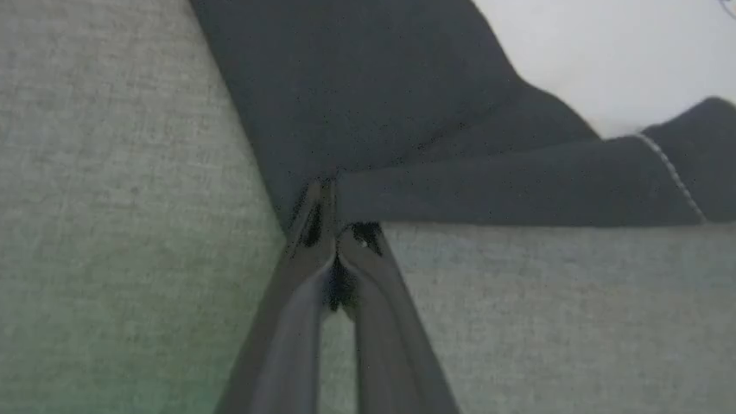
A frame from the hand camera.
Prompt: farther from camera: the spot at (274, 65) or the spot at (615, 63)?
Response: the spot at (615, 63)

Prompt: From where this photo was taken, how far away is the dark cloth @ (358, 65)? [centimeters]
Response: about 13.5 centimetres

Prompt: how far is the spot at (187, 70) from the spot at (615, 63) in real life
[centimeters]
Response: about 16.3 centimetres

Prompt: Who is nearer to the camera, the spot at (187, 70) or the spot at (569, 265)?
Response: the spot at (187, 70)

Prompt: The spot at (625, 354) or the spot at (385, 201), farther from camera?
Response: the spot at (625, 354)

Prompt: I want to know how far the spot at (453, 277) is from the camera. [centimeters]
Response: about 13.1 centimetres

